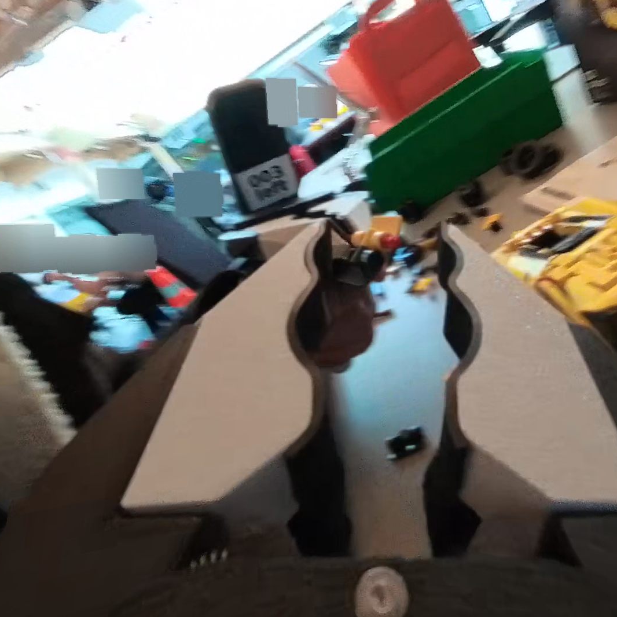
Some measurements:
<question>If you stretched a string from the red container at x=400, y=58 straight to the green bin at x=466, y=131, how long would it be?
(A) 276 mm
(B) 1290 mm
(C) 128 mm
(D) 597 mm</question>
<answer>D</answer>
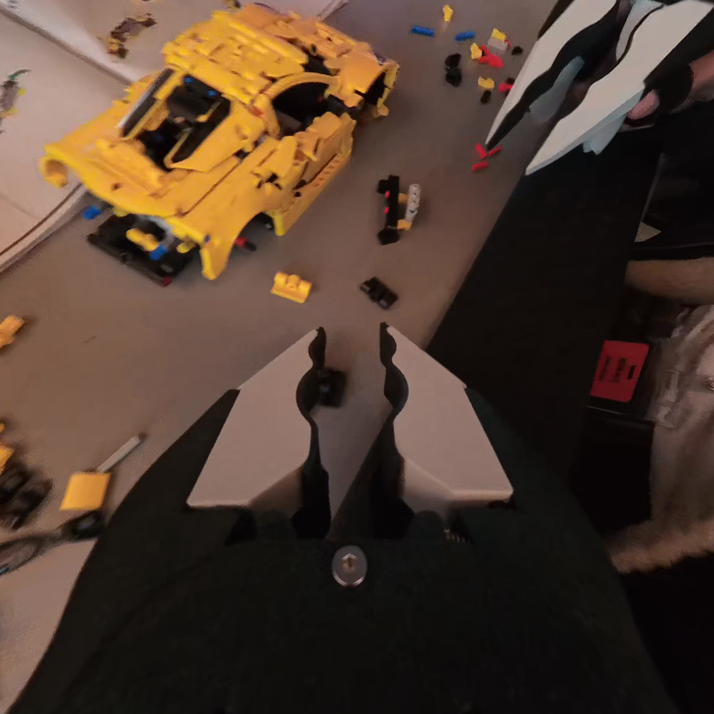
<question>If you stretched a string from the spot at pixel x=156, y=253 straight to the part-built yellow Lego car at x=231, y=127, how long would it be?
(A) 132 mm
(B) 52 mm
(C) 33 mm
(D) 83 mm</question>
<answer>D</answer>
